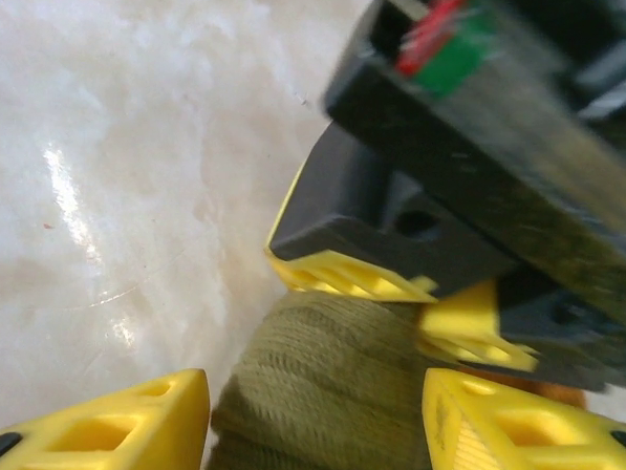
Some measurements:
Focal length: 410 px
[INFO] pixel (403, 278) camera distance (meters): 0.070
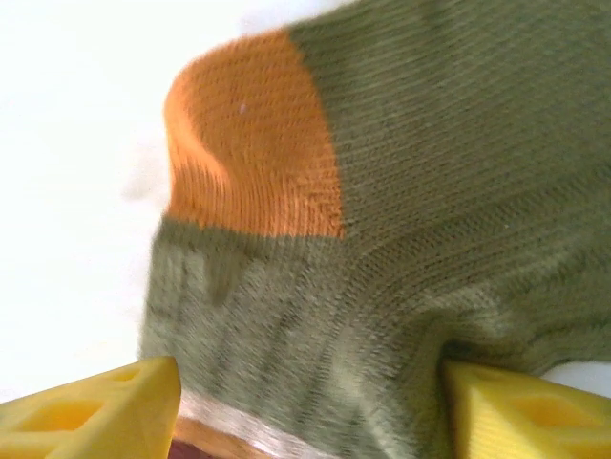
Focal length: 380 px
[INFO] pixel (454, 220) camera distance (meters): 0.077
